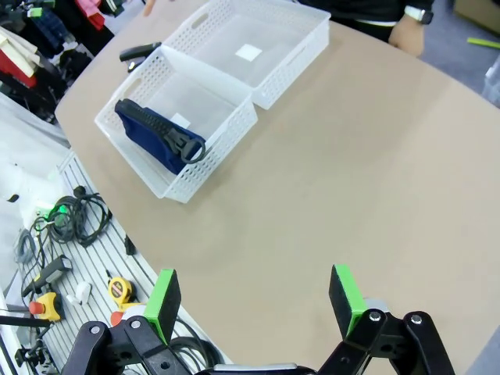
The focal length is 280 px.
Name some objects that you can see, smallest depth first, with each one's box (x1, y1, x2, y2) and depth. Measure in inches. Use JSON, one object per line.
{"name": "wristwatch", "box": [405, 5, 434, 25], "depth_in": 17.0}
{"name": "black coiled cable", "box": [169, 317, 224, 372], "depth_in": 19.4}
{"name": "white plastic basket", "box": [165, 0, 330, 109], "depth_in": 21.0}
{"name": "white plastic basket", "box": [95, 46, 257, 203], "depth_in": 21.3}
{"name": "yellow tape measure", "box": [109, 277, 133, 305], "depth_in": 22.8}
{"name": "black handheld tool", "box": [120, 42, 162, 73], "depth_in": 24.5}
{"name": "black handheld tool", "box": [22, 255, 72, 297], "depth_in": 26.2}
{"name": "black coiled cable", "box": [46, 187, 112, 248], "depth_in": 28.8}

